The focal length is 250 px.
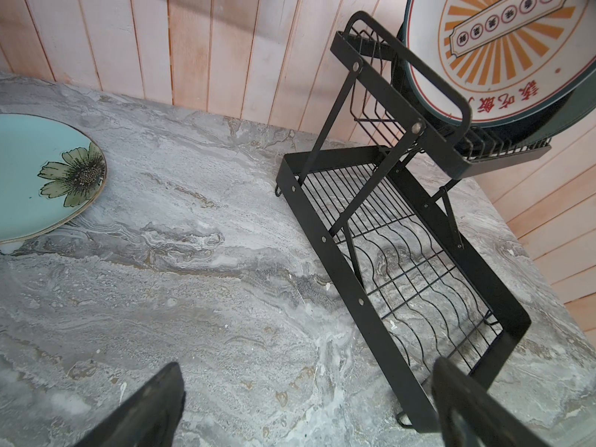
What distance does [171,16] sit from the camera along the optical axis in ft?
1.423

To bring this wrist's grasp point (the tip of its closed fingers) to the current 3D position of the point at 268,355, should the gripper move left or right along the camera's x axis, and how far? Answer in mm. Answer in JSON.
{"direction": "left", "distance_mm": 38}

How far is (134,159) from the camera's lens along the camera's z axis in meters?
0.408

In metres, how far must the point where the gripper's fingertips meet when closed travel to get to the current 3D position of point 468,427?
0.053

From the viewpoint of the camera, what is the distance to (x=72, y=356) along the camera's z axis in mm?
252

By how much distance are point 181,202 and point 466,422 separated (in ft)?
1.316

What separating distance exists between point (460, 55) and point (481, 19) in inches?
1.18

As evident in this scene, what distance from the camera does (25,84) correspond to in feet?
1.385

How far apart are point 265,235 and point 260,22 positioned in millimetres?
360

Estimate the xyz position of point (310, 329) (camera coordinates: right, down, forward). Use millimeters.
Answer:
(17, 137, 342)

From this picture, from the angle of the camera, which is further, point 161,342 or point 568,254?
point 568,254

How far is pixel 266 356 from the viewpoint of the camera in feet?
1.001

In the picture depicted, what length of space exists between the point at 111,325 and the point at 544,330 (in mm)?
757

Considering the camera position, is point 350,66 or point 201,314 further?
point 201,314

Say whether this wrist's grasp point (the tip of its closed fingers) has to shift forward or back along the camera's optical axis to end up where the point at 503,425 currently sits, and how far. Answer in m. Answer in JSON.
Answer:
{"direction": "back", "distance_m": 0.033}

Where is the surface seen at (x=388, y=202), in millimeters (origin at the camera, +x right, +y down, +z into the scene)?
(205, -42, 562)

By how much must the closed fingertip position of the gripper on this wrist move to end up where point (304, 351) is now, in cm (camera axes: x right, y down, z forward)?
(0.6, 10.3, 22.9)

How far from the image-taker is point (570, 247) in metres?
0.619

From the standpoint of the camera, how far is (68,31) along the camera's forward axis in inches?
16.71

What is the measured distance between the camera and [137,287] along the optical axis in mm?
305

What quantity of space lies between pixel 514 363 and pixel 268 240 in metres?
0.479

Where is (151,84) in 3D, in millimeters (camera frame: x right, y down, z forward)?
(-281, -250, 502)

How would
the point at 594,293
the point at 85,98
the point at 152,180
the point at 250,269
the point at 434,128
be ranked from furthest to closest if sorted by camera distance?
the point at 594,293 > the point at 85,98 > the point at 152,180 > the point at 250,269 > the point at 434,128

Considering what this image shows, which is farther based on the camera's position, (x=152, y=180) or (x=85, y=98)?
(x=85, y=98)

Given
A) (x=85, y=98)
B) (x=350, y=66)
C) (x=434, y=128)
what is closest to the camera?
(x=434, y=128)

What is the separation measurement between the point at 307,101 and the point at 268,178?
22.7 centimetres

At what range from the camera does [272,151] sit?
52.7 centimetres
